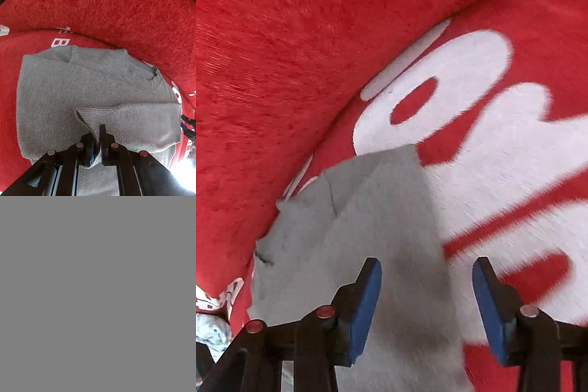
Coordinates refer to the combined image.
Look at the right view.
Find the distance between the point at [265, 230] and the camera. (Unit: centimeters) 34.2 centimeters
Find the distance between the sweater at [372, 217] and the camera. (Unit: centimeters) 17.4 centimeters
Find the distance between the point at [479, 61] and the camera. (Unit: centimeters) 13.7 centimeters
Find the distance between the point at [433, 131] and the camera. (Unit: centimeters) 15.4 centimeters
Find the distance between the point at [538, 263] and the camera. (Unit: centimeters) 10.2 centimeters
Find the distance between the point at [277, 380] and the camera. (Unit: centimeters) 6.0 centimeters
